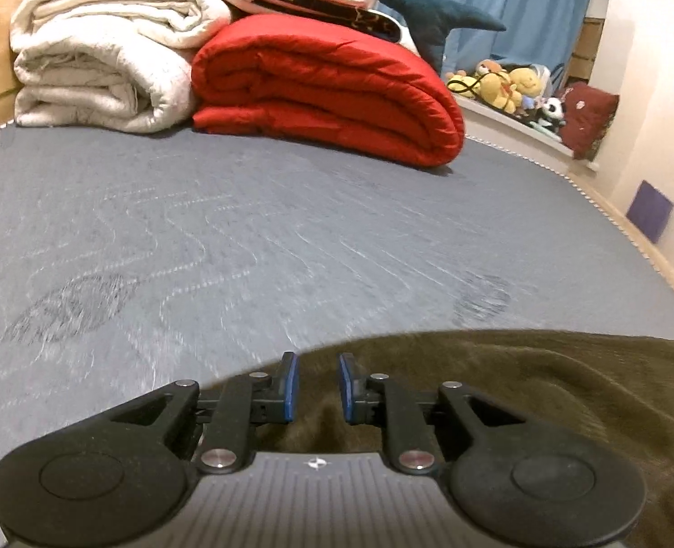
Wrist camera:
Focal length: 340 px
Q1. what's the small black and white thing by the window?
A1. a panda plush toy

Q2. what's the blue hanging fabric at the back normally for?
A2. covering a window, blocking light

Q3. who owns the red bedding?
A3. can't tell from the photo

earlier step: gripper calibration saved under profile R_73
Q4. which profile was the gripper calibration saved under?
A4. R_73

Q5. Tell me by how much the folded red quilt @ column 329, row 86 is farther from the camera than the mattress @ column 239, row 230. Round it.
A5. Around 0.19 metres.

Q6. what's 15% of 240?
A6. 15% of 240 is 36.

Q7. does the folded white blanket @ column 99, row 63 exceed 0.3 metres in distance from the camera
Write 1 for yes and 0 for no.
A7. 1

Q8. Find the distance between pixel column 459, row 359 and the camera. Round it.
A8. Around 0.27 metres.

